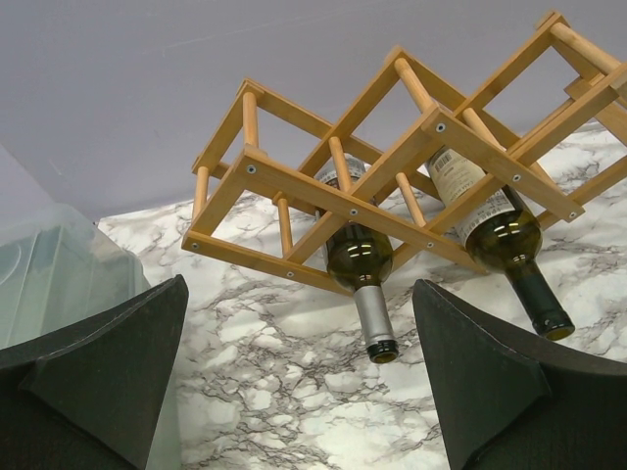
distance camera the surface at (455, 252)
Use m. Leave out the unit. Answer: 0.416
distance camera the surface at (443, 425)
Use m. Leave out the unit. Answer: 0.117
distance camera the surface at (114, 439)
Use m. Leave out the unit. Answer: 0.095
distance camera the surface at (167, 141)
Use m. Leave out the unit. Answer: 0.581
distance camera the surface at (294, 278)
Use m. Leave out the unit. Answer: 0.415
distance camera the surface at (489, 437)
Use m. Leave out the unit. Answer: 0.086
